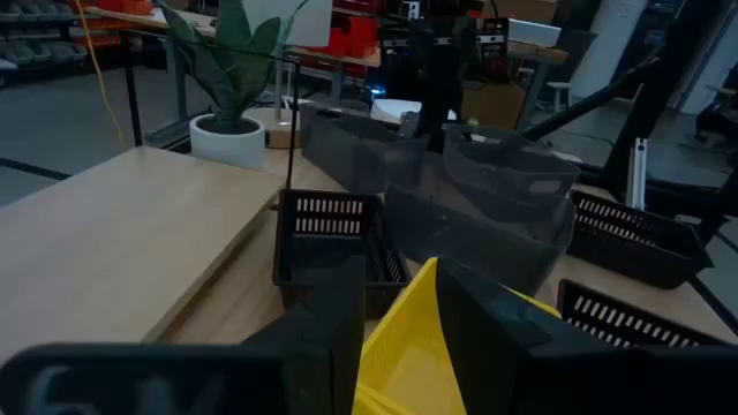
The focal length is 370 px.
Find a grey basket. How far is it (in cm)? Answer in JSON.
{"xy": [442, 224], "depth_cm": 39.7}
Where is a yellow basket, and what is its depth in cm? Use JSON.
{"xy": [406, 386], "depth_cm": 28.7}
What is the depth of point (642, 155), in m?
0.700
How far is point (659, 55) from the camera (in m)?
0.642
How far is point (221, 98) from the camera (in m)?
0.482
